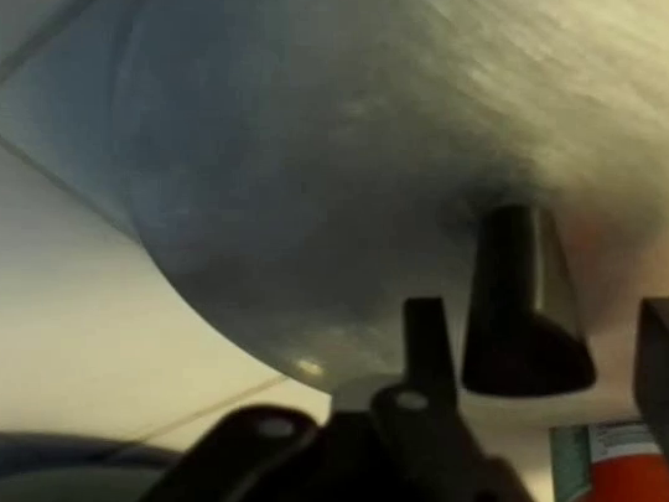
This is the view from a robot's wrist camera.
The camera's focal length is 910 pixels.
**Question:** Am I right that the tapered black knob seen at <524, 294> is closer to the camera than the white-tiled counter seen at <43, 290>, or not? Yes or no?
**Answer:** yes

**Question:** From this vantage point, how far off is the round silver metal lid seen at <553, 67>?
**Answer:** Looks like 13.8 centimeters.

**Question:** Estimate the distance that separates the tapered black knob seen at <524, 294> and the white-tiled counter seen at <43, 290>.
**Answer:** That's roughly 14.8 centimeters.

